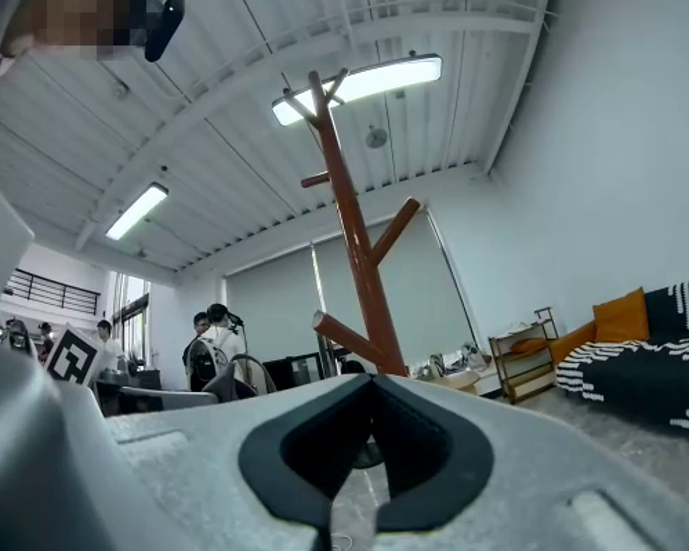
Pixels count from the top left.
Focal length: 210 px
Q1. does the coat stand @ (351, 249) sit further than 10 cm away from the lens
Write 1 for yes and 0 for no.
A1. 1

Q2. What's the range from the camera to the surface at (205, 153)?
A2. ~170 cm

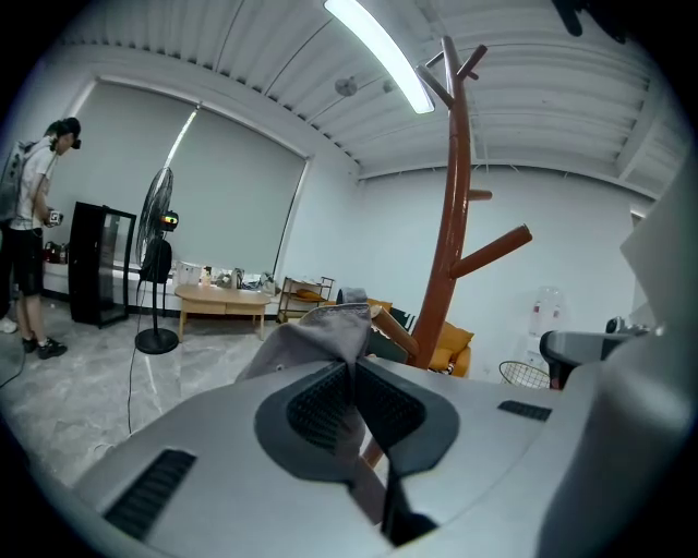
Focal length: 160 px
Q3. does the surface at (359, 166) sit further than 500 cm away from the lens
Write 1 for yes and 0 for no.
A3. 0

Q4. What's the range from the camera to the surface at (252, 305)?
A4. ~152 cm

